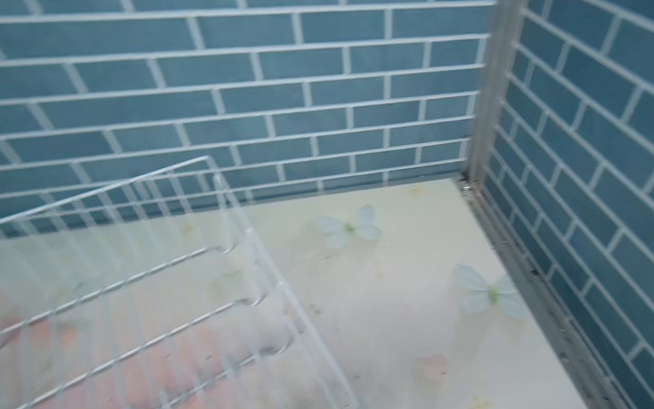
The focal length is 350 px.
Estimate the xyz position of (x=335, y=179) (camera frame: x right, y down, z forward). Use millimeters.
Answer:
(23, -39, 664)

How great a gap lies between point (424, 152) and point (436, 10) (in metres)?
0.214

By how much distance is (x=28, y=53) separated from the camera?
522 mm

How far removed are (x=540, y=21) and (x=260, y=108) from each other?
0.415 meters

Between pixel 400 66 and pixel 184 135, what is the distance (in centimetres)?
34.1

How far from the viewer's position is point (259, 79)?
0.557 m

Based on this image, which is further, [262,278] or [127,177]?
[127,177]

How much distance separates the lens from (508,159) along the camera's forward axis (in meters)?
0.563

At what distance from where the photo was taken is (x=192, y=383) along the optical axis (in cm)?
39.9

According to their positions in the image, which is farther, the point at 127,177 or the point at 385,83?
the point at 127,177

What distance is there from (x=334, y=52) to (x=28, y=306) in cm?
51.2

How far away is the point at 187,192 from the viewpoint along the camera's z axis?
65.5 centimetres

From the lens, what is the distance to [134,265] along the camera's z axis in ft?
1.805

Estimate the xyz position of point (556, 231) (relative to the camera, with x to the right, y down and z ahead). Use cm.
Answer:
(33.4, 3.4, 45.0)

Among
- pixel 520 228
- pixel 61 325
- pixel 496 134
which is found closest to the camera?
pixel 61 325

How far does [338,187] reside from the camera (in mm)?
676

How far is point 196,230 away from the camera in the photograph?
0.595 meters

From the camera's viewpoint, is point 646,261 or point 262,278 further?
point 262,278

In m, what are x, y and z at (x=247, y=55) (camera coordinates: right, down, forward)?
(-0.099, -0.185, 0.539)

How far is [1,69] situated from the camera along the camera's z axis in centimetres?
53.1

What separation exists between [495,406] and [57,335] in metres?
0.524

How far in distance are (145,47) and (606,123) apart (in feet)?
1.864

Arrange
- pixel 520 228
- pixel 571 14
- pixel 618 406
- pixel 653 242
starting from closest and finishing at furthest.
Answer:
pixel 653 242, pixel 618 406, pixel 571 14, pixel 520 228
